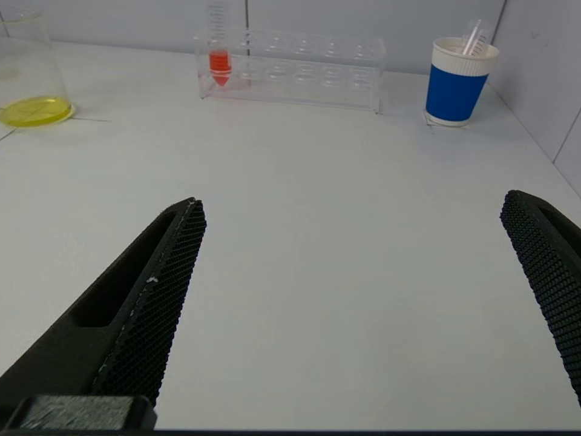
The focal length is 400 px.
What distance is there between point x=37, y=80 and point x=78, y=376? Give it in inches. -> 18.2 inches
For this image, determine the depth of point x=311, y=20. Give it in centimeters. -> 62.9 centimeters
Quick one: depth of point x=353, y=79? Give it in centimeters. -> 59.0 centimeters
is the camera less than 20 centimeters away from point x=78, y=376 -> Yes
